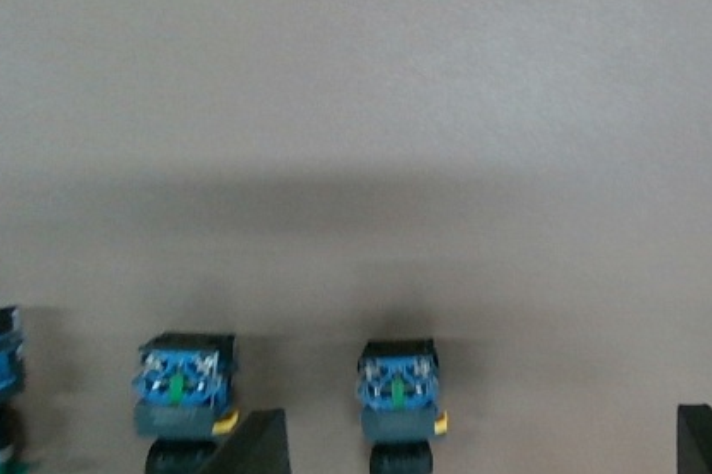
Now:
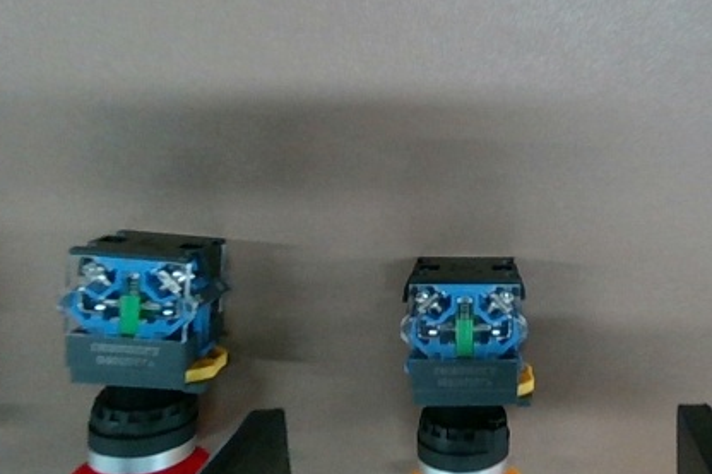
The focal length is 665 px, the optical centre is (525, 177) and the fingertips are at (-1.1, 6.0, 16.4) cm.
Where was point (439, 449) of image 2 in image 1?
[383, 471]
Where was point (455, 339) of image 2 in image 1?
[391, 397]
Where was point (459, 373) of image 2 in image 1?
[395, 420]
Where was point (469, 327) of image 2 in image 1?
[400, 388]
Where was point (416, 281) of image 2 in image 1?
[365, 356]
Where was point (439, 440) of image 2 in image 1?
[383, 465]
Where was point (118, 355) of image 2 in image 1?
[168, 417]
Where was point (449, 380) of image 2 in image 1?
[388, 425]
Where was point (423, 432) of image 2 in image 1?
[373, 461]
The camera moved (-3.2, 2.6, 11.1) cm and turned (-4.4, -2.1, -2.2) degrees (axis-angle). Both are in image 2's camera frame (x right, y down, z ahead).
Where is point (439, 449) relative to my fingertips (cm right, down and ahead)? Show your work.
In image 1: (383, 471)
Lens distortion: too large to triangulate
Depth by eye ≈ 20.1 cm
Right of the camera = (x − centre x) × depth ÷ focal length = (439 − 525) × 20.1 ÷ 665 = -2.6 cm
Down from the camera = (y − centre y) × depth ÷ focal length = (449 − 177) × 20.1 ÷ 665 = 8.2 cm
From the fingertips = (right, down, depth) − fingertips = (-2.6, 8.2, 20.1) − (-1.1, 6.0, 16.4) = (-1.5, 2.2, 3.7) cm
Would the fingertips close on that exact spot? no
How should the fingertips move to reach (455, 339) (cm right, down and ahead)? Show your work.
In image 1: (391, 397)
Lens distortion: small
Corrected for the turn = (391, 397) rotated by (4.4, 2.1, 2.2) degrees = (412, 336)
Disparity in x = 412 − 455 = -43 px
Pixels from centre = 412 − 525 = -113 px
Depth = (focal length × move right − pixels from centre × move ahead) ÷ disparity = (665 × (-3.2) − (-113) × 11.1) ÷ (-43) = (-2128 − (-1254.3)) ÷ (-43) = -873.7 ÷ (-43) = 20.3 cm
Right of the camera = (x − centre x) × depth ÷ focal length = (455 − 525) × 20.3 ÷ 665 = -2.1 cm
Down from the camera = (y − centre y) × depth ÷ focal length = (339 − 177) × 20.3 ÷ 665 = 4.9 cm
From the fingertips = (right, down, depth) − fingertips = (-2.1, 4.9, 20.3) − (-1.1, 6.0, 16.4) = (-1.0, -1.1, 3.9) cm
Would the fingertips close on that exact spot? no
